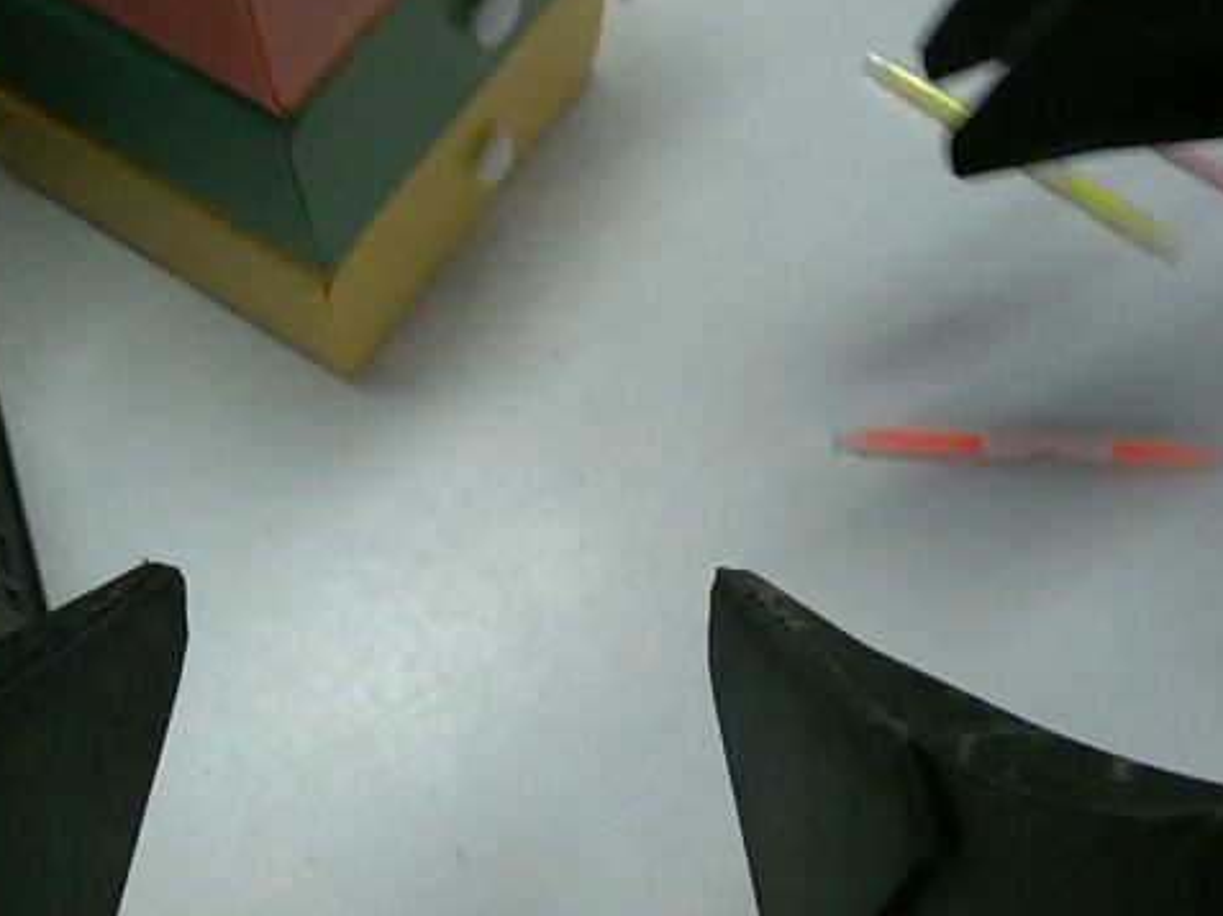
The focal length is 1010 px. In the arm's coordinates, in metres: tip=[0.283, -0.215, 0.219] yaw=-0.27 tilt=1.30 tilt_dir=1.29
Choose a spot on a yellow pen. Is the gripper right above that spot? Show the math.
Yellow pen: pixel (1155, 234)
Going straight down, the gripper lands at: (455, 775)
Offset right in the image ≈ 0.285 m
Offset up in the image ≈ 0.214 m
Image right, in the arm's axes = (cos(yaw), sin(yaw)) = (cos(-0.27), sin(-0.27)) = (0.964, -0.267)
Image up, in the arm's axes = (-sin(yaw), cos(yaw)) = (0.267, 0.964)
Move = offset right × image right + offset up × image up = 0.285 × (0.964, -0.267) + 0.214 × (0.267, 0.964) = (0.332, 0.130) m
Goal = tip + move = (0.283, -0.215) + (0.332, 0.130) = (0.615, -0.085) m
Distance to move = √(0.332² + 0.130²) = 0.357 m
Lined up (within 0.02 m)? 0.357 ≥ 0.02, so no
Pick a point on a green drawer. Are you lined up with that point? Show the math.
Green drawer: pixel (306, 178)
Going straight down, the gripper lands at: (455, 775)
Offset right in the image ≈ -0.041 m
Offset up in the image ≈ 0.140 m
Image right, in the arm's axes = (cos(yaw), sin(yaw)) = (cos(-0.27), sin(-0.27)) = (0.964, -0.267)
Image up, in the arm's axes = (-sin(yaw), cos(yaw)) = (0.267, 0.964)
Move = offset right × image right + offset up × image up = -0.041 × (0.964, -0.267) + 0.140 × (0.267, 0.964) = (-0.002, 0.146) m
Goal = tip + move = (0.283, -0.215) + (-0.002, 0.146) = (0.281, -0.069) m
Distance to move = √((-0.002)² + 0.146²) = 0.146 m
Lined up (within 0.02 m)? 0.146 ≥ 0.02, so no
